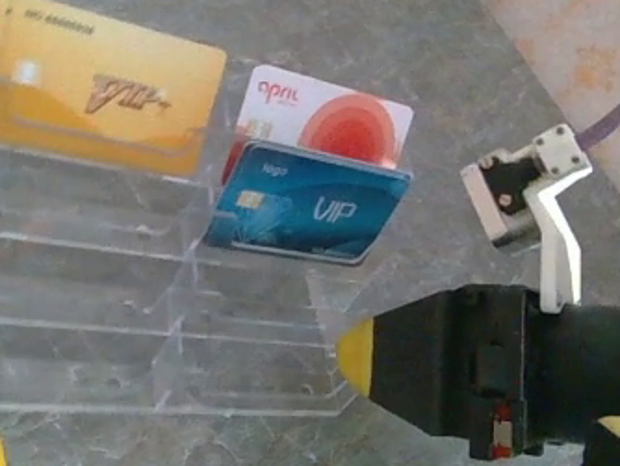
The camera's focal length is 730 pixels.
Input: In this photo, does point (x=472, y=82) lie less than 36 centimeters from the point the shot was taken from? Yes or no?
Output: no
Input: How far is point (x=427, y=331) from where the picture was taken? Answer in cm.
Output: 30.5 centimeters
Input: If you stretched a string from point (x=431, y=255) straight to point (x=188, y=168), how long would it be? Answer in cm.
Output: 22.5 centimeters
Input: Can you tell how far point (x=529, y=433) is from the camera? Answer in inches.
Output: 11.1 inches
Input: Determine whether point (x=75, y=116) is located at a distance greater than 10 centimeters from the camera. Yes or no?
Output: yes
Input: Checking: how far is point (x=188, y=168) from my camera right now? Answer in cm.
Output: 30.8 centimeters
